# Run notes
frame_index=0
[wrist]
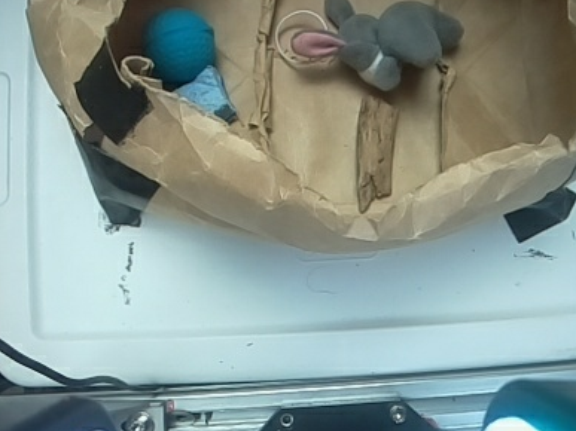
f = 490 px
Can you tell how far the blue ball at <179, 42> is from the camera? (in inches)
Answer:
10.3
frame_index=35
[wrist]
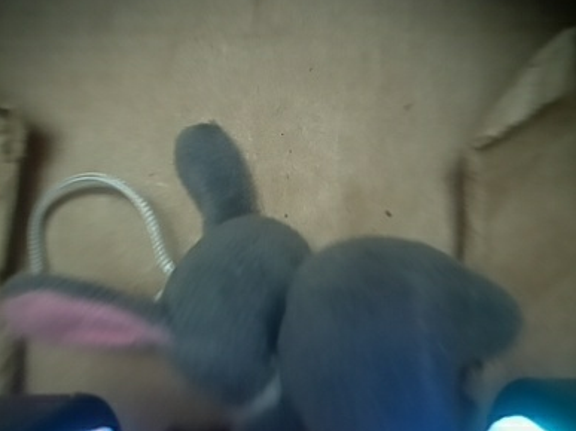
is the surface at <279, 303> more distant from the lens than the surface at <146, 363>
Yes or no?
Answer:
No.
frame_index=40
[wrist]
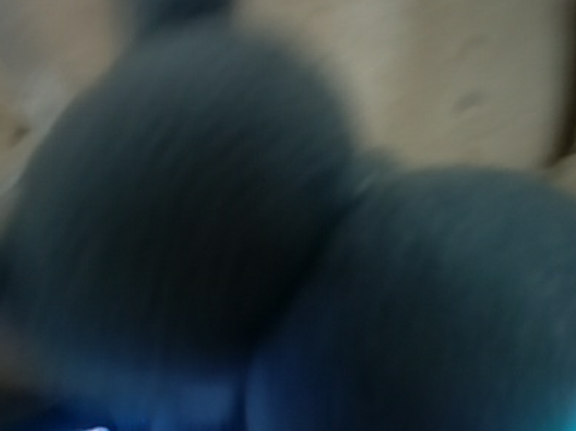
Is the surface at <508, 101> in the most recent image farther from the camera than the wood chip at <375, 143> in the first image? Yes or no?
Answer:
No.
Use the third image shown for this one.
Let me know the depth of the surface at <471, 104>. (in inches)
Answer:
3.0
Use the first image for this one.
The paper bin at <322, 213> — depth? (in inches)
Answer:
6.7
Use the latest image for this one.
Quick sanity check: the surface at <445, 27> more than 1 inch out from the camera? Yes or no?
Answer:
Yes.
